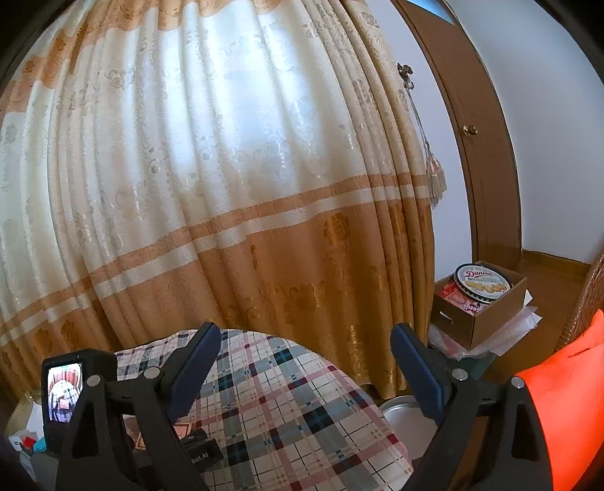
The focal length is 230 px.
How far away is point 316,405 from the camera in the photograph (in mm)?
185

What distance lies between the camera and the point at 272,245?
0.54 meters

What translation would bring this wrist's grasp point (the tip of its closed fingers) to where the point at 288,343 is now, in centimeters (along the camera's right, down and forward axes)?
(-2.2, 7.3, 16.3)

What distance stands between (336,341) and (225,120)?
659 mm

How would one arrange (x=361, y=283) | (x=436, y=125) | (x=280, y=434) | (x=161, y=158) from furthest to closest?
1. (x=436, y=125)
2. (x=361, y=283)
3. (x=161, y=158)
4. (x=280, y=434)

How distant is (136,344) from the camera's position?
0.41 meters

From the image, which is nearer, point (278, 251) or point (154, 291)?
point (154, 291)

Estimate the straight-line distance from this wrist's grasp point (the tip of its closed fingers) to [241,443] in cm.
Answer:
14.5

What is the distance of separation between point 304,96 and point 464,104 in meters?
0.87

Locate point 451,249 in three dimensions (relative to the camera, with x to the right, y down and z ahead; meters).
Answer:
(0.648, -0.047, 0.880)

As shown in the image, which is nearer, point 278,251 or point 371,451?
point 371,451

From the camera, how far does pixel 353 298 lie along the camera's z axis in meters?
0.65

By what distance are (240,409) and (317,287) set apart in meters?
0.41

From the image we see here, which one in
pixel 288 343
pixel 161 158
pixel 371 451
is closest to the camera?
pixel 371 451

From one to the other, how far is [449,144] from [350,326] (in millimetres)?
876

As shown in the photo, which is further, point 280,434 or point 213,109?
point 213,109

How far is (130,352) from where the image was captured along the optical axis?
33.2 centimetres

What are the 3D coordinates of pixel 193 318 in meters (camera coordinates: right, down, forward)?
(-0.224, 0.117, 0.421)

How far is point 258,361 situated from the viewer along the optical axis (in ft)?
0.88

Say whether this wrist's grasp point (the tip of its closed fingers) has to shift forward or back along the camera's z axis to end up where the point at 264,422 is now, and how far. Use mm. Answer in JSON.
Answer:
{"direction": "forward", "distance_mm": 49}

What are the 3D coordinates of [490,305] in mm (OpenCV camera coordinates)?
(575, 139, 540)

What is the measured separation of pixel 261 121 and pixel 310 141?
13.7 cm

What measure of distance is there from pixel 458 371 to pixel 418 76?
1134mm

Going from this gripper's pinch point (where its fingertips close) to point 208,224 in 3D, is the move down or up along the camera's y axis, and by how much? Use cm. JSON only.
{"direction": "up", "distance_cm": 11.1}

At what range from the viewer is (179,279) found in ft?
1.31

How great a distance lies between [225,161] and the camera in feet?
1.42

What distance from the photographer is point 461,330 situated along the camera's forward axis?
1.952 feet
